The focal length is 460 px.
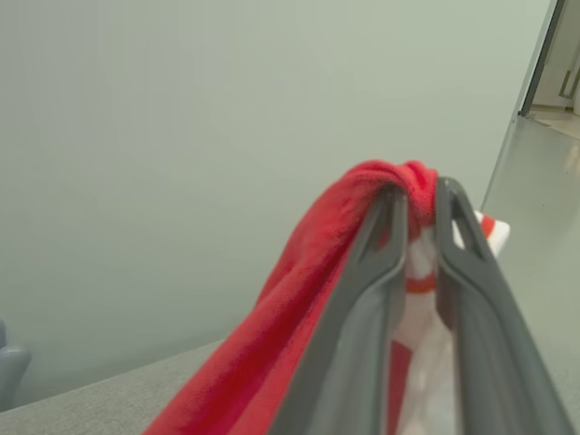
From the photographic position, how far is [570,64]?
12.265 ft

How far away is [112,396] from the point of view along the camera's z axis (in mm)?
371

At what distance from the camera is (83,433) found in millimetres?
335

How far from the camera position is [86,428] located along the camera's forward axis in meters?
0.339

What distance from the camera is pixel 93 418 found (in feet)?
1.145

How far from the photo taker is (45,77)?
0.459 metres

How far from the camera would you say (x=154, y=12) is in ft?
1.537

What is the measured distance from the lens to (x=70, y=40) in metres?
0.453
